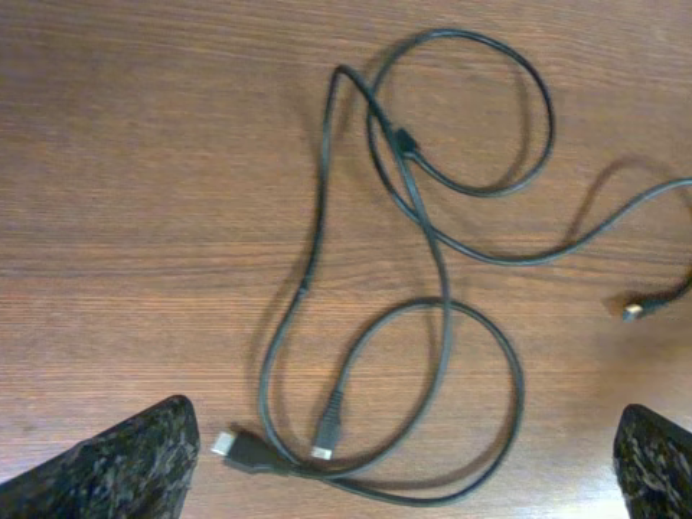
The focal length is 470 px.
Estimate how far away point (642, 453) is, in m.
0.085
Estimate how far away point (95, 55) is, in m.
0.337
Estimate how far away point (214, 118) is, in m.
0.345
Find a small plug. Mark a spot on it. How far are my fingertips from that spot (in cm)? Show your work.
Where the fingertips would meet: at (411, 426), depth ≈ 9.5 cm
Small plug: at (330, 423), depth ≈ 32.2 cm
Forward = object depth - fingertip depth = 32.2 - 9.5 = 22.7 cm
Right of the fingertips ≈ -5.8 cm
Down from the fingertips ≈ 7.8 cm
Straight-line distance = √(forward² + right² + down²) = √(22.7² + (-5.8)² + 7.8²) = 24.7 cm
